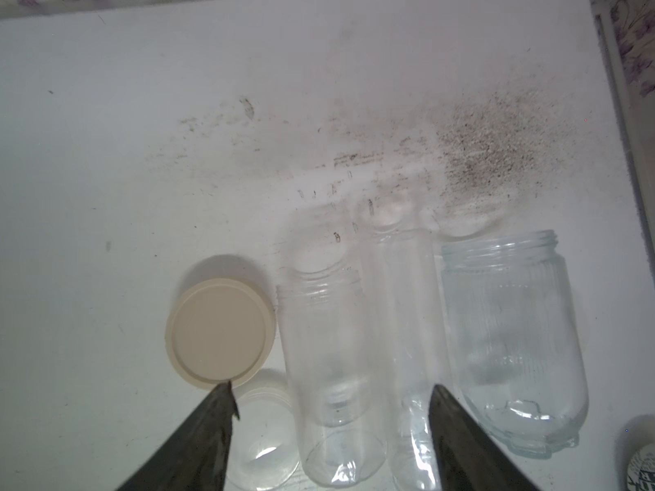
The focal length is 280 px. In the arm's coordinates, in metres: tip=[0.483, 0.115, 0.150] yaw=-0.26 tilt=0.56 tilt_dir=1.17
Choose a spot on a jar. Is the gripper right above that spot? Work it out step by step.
Jar: pixel (331, 355)
Where the gripper would land: (317, 324)
Offset right in the picture ~ 0.012 m
Offset up in the picture ~ -0.026 m
Picture right, in the arm's axes = (cos(yaw), sin(yaw)) = (cos(-0.26), sin(-0.26)) = (0.966, -0.257)
Picture up, in the arm's axes = (-sin(yaw), cos(yaw)) = (0.257, 0.966)
Move = offset right * picture right + offset up * picture up = 0.012 * (0.966, -0.257) + (-0.026) * (0.257, 0.966) = (0.005, -0.028) m
New position = tip + move = (0.483, 0.115) + (0.005, -0.028) = (0.488, 0.087) m
Length of the move = sqrt(0.005**2 + (-0.028)**2) = 0.028 m
Lined up (within 0.02 m)? 0.028 >= 0.02, so no
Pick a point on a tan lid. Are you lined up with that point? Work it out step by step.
Tan lid: pixel (222, 321)
Where the gripper would land: (317, 324)
Offset right in the picture ~ -0.075 m
Offset up in the picture ~ 0.004 m
Picture right, in the arm's axes = (cos(yaw), sin(yaw)) = (cos(-0.26), sin(-0.26)) = (0.966, -0.257)
Picture up, in the arm's axes = (-sin(yaw), cos(yaw)) = (0.257, 0.966)
Move = offset right * picture right + offset up * picture up = -0.075 * (0.966, -0.257) + 0.004 * (0.257, 0.966) = (-0.071, 0.023) m
New position = tip + move = (0.483, 0.115) + (-0.071, 0.023) = (0.412, 0.138) m
Length of the move = sqrt((-0.071)**2 + 0.023**2) = 0.075 m
Lined up (within 0.02 m)? 0.075 >= 0.02, so no
